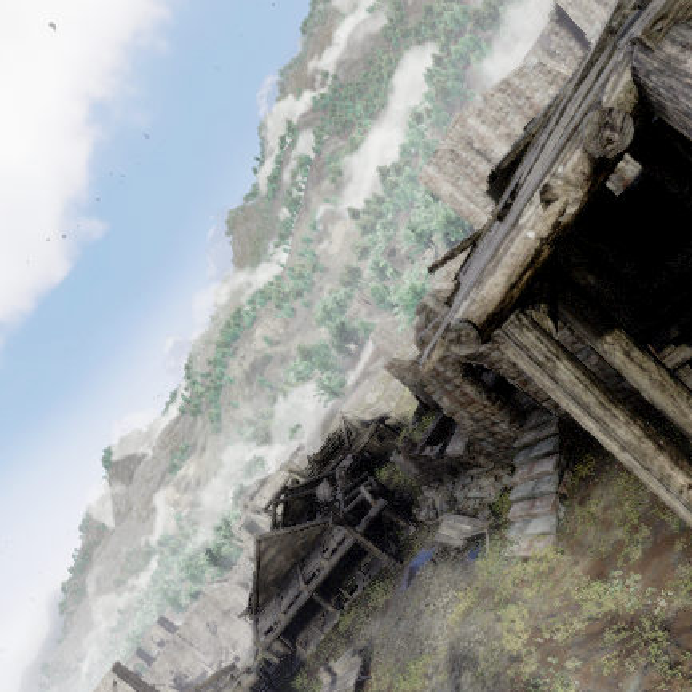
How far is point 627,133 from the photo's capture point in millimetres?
3679

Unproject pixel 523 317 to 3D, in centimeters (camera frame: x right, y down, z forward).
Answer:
(158, -23, 468)

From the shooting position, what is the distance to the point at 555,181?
4096mm

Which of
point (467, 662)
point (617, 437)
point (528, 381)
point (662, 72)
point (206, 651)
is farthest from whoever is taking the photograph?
point (206, 651)

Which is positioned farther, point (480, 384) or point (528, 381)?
point (480, 384)

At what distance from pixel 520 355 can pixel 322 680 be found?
24.1m

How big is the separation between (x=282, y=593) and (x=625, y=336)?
29.6m

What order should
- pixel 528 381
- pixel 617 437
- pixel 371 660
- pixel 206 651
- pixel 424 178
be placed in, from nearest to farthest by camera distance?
pixel 617 437 → pixel 528 381 → pixel 371 660 → pixel 424 178 → pixel 206 651

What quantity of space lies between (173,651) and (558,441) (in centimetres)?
7597

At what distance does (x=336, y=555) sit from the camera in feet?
95.6

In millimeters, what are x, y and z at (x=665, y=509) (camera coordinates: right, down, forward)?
(9228, 4763, 14537)

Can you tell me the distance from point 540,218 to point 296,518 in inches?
1756

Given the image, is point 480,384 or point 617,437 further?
point 480,384

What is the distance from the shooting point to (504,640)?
603 inches

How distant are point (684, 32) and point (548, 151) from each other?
57.2 inches

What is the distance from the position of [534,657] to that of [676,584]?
4394mm

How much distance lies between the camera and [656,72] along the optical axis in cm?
345

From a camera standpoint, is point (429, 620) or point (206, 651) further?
point (206, 651)

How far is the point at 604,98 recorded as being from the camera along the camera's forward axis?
3.87 meters

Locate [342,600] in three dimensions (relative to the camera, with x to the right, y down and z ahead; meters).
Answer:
(-0.18, 15.59, 29.59)

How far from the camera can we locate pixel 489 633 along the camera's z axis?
16.5 m

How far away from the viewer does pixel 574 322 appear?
6.69 meters

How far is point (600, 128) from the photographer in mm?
3718
